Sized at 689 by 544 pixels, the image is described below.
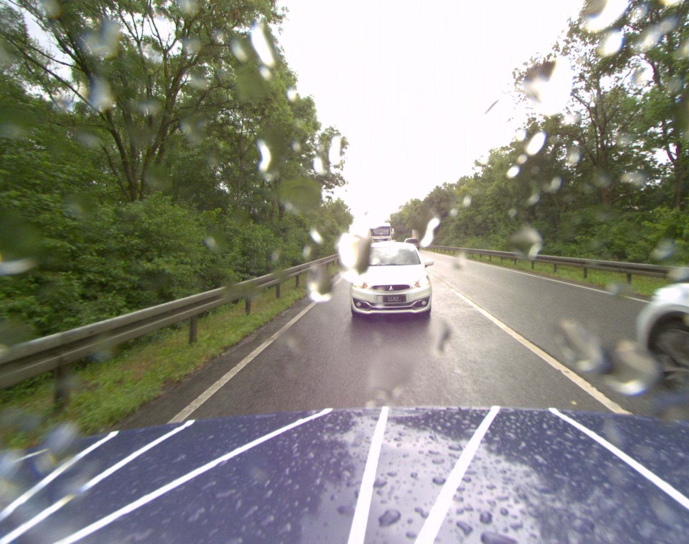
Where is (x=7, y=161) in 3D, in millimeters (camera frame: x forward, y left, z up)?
(6043, 5486, 1864)

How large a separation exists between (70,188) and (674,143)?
1601 centimetres

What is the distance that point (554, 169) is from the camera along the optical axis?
19356 mm

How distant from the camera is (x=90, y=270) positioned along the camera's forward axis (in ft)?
19.3

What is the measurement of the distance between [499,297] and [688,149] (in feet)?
21.1

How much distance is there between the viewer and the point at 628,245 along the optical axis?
1165 cm

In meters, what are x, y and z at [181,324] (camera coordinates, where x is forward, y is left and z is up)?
(4.91, 2.18, -0.70)

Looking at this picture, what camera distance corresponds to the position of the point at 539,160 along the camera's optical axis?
19.1 meters

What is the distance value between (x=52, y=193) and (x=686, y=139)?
15733 mm

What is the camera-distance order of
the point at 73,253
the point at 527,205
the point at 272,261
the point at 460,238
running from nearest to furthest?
the point at 73,253
the point at 272,261
the point at 527,205
the point at 460,238

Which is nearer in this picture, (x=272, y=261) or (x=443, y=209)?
(x=272, y=261)

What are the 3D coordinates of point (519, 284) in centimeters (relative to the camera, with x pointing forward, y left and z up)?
(1097, -630, -47)

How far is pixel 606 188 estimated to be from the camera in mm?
15130

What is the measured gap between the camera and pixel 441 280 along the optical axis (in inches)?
497

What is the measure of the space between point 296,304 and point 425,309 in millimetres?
3568

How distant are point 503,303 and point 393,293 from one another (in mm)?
3729

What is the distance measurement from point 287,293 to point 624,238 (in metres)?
13.3

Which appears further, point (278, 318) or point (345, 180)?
point (345, 180)

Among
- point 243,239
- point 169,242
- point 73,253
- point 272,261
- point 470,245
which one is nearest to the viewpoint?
point 73,253

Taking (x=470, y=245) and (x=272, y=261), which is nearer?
(x=272, y=261)

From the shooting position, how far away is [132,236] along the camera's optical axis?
7.31 meters

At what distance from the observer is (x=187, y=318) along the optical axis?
5.17 m

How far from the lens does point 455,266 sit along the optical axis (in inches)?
717
